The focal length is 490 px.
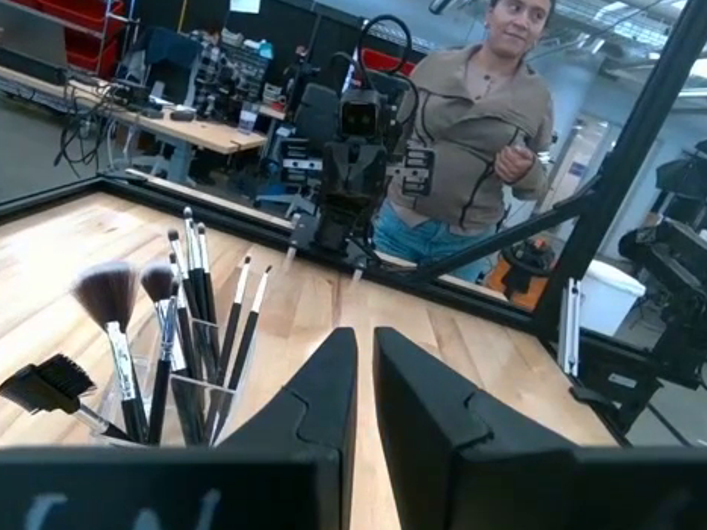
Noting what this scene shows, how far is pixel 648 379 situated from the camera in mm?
812

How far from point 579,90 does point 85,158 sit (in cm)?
388.3

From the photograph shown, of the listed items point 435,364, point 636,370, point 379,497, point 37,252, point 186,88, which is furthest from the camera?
point 186,88

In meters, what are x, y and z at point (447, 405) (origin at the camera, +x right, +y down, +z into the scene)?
(0.013, 0.020, 0.071)

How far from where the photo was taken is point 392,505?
34.1 cm

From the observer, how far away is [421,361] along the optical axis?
8.7 cm

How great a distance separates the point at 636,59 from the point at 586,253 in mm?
4316

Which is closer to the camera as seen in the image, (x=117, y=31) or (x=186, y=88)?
(x=186, y=88)

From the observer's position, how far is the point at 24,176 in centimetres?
270.8

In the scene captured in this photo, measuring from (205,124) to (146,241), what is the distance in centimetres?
167.9

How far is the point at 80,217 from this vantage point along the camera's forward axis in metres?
0.610

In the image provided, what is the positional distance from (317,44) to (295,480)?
3.866 meters

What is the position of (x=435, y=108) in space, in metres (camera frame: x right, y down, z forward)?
(0.201, -0.389, 1.234)

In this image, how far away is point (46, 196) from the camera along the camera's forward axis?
0.589 meters

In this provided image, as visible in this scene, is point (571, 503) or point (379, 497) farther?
point (379, 497)

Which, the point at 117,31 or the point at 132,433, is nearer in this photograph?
the point at 132,433

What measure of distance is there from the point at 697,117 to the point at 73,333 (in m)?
5.292

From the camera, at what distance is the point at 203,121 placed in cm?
219.8

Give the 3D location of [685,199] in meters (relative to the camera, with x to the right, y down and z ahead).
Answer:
(2.788, -0.555, 4.284)

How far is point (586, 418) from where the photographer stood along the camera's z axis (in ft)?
1.905

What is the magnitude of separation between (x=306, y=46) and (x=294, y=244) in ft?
10.494

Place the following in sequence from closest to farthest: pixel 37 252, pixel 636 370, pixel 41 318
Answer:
pixel 41 318
pixel 37 252
pixel 636 370

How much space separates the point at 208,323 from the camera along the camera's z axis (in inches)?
13.44
